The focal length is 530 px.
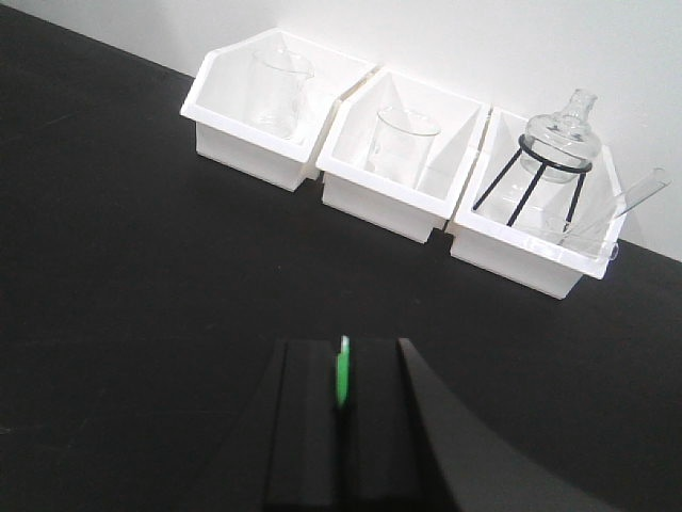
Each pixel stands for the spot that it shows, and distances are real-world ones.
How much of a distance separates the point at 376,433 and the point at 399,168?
20.60 inches

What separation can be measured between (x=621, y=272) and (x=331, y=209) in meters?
0.371

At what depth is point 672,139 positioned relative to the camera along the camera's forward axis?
659mm

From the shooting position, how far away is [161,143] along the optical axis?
62.7 cm

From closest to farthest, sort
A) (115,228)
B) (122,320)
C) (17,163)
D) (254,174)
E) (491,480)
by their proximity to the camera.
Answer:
(491,480) < (122,320) < (115,228) < (17,163) < (254,174)

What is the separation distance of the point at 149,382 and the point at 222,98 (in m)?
0.370

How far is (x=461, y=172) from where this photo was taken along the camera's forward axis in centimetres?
54.5

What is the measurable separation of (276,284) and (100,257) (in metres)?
0.149

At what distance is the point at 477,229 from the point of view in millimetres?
534

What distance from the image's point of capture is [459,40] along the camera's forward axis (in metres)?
0.676

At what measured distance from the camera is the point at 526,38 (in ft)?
2.140

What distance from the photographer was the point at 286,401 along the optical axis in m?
0.100

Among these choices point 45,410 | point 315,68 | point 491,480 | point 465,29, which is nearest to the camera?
point 491,480

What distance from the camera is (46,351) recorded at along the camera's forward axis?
361mm

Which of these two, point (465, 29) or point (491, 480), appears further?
point (465, 29)

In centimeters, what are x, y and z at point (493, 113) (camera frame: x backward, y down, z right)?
(-68.2, -16.1, 19.9)

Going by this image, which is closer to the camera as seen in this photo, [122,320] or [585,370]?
[122,320]

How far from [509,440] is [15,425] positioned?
1.094 feet

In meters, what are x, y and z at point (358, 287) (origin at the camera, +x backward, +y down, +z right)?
(-0.498, 0.047, 0.018)

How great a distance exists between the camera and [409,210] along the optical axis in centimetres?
56.7

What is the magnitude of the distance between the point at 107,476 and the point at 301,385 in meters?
0.258

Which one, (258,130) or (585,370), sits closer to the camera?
(585,370)

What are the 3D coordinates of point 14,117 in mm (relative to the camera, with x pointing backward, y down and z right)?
(-588, -133, -361)
